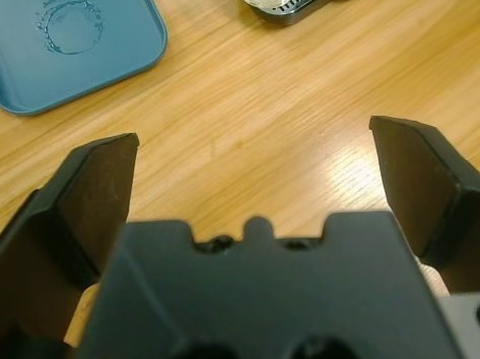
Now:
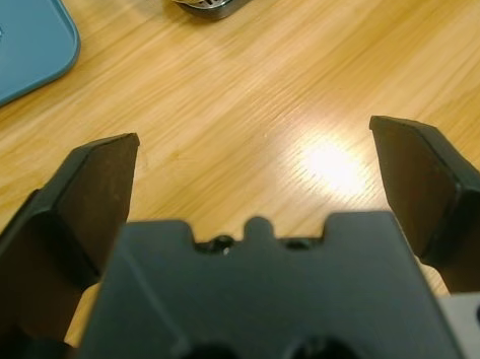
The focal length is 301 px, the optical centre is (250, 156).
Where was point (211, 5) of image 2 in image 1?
[283, 12]
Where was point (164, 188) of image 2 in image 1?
[228, 172]
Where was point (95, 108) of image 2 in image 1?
[174, 97]
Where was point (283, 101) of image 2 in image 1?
[342, 103]
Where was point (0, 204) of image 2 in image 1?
hidden
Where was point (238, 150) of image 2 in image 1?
[297, 145]
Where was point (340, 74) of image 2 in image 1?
[400, 81]
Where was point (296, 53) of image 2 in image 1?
[358, 59]
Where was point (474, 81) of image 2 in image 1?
out of view
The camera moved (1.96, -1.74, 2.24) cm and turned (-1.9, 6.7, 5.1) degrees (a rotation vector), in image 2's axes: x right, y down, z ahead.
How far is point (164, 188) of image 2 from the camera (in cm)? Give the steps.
Match in image 1: (228, 172)
Lens distortion: small
Corrected for the turn = (228, 172) rotated by (1.9, -6.7, -5.1) degrees = (193, 166)
Shift in x = 193 - 164 = 29 px
Pixels from centre = 193 - 250 = -57 px
Depth = (focal length * move right - pixels from centre * move ahead) / shift = (301 * 1.96 - (-57) * 2.24) / 29 = (589.96 - (-127.68)) / 29 = 717.64 / 29 = 24.7 cm
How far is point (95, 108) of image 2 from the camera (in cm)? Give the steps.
Match in image 1: (174, 97)
Lens distortion: small
Corrected for the turn = (174, 97) rotated by (1.9, -6.7, -5.1) degrees = (129, 93)
Shift in x = 129 - 95 = 34 px
Pixels from centre = 129 - 250 = -121 px
Depth = (focal length * move right - pixels from centre * move ahead) / shift = (301 * 1.96 - (-121) * 2.24) / 34 = (589.96 - (-271.04)) / 34 = 861 / 34 = 25.3 cm
